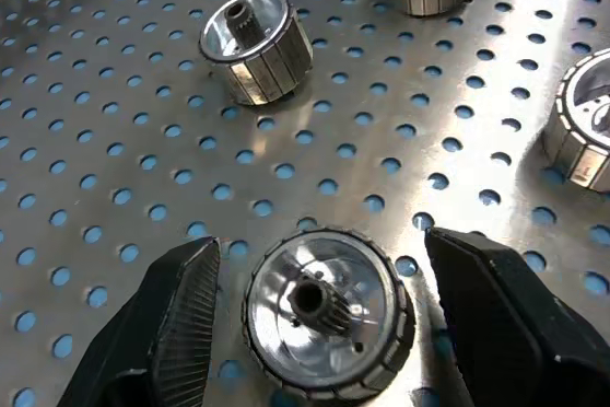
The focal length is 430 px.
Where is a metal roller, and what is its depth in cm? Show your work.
Pixel: (254, 42)
Endpoints: (227, 1), (289, 91)
Span in the image = √((289 - 227)² + (91 - 1)²) = 109 px
Real span ≈ 4.1 cm
Distance = focal length · real span / span in the image = 430 · 4.1 / 109 = 16.2 cm
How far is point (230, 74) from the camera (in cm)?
15.2
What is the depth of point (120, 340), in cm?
6.7
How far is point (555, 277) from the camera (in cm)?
11.1
